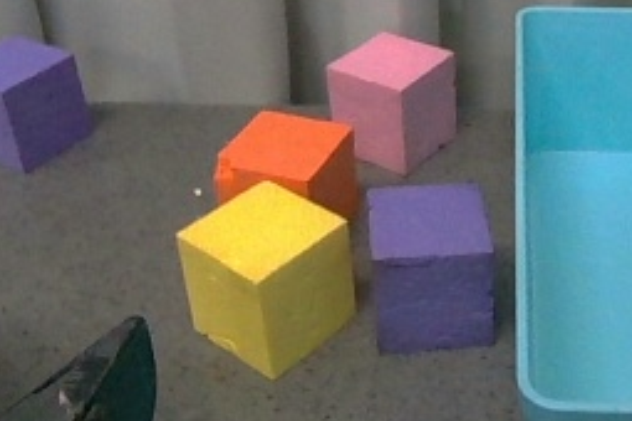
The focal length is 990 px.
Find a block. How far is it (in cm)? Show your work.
Location: (268, 266)
Edge pixels: (219, 206), (322, 342)
Apparent size = sqrt((322 - 219)**2 + (342 - 206)**2) = 171 px
Physical size ~ 8.4 cm
Distance = focal length * physical size / apparent size = 990 * 8.4 / 171 = 48.6 cm
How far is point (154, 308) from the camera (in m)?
0.52
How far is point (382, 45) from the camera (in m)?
0.65
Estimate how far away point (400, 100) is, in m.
0.61
